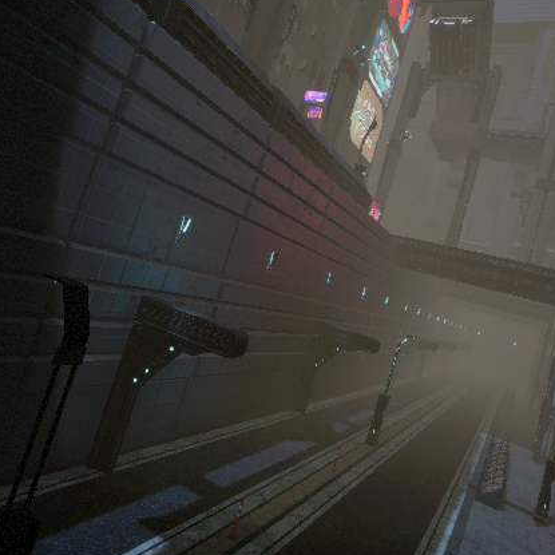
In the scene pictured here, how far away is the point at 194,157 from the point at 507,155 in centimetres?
4169

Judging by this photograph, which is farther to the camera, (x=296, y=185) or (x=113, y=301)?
(x=296, y=185)

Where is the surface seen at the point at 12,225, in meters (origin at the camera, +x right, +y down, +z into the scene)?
(-5.77, -1.19, 10.10)

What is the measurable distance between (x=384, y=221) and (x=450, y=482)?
185 feet

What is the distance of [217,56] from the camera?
1389 cm

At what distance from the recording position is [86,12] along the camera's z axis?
9604mm

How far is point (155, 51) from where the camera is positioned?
11183mm

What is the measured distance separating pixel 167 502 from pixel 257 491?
2955 millimetres

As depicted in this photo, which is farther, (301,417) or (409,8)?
(409,8)

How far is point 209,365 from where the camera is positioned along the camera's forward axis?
1654cm

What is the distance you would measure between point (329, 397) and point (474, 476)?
1005 centimetres

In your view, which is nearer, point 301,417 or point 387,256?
point 301,417

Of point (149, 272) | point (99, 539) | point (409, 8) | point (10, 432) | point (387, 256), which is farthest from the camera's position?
point (409, 8)

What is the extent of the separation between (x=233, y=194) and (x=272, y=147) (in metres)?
2.68

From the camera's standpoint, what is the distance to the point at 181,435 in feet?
54.8

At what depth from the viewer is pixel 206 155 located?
1360 cm

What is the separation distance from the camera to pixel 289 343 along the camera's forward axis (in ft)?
70.1

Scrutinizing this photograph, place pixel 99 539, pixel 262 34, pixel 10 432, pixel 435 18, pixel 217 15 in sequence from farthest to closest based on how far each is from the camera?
pixel 435 18, pixel 217 15, pixel 262 34, pixel 10 432, pixel 99 539

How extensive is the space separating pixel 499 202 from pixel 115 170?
54615 mm

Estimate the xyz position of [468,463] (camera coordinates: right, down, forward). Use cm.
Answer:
(1020, 982, 2238)

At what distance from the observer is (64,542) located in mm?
9924

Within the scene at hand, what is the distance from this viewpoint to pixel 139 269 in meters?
12.7

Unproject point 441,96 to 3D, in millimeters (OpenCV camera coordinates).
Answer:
(16618, -18229, 40463)
